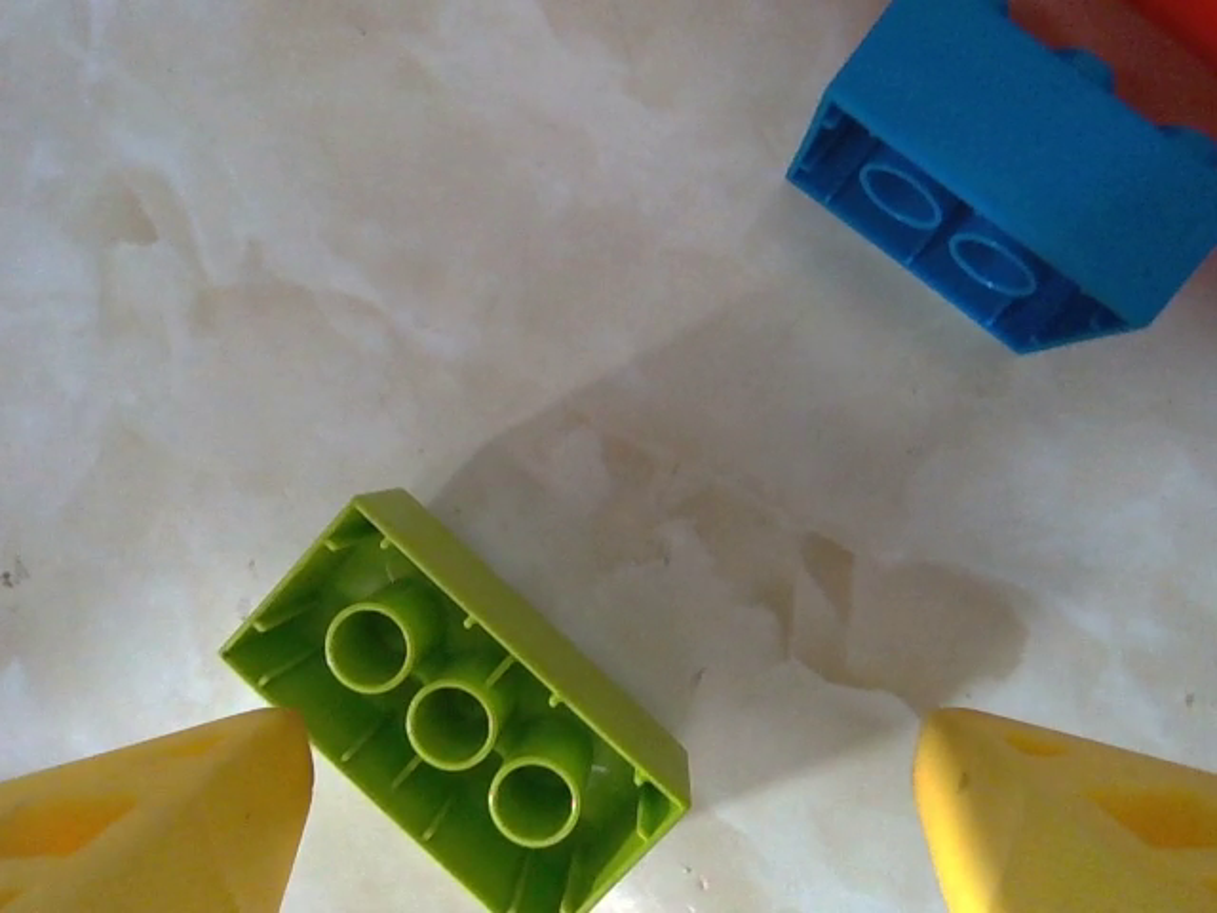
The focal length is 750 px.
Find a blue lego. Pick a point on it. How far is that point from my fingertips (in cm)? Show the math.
Where the fingertips would meet: at (613, 747), depth ≈ 9.3 cm
Blue lego: at (999, 181), depth ≈ 8.8 cm
Forward = object depth - fingertip depth = 8.8 - 9.3 = -0.5 cm
Right of the fingertips ≈ 4.6 cm
Down from the fingertips ≈ -6.9 cm
Distance = sqrt(forward^2 + right^2 + down^2) = sqrt((-0.5)^2 + 4.6^2 + (-6.9)^2) = 8.3 cm
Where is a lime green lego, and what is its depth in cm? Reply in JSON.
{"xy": [459, 725], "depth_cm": 11.1}
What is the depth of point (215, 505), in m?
0.129
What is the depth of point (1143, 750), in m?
0.119
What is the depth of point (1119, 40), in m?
0.103
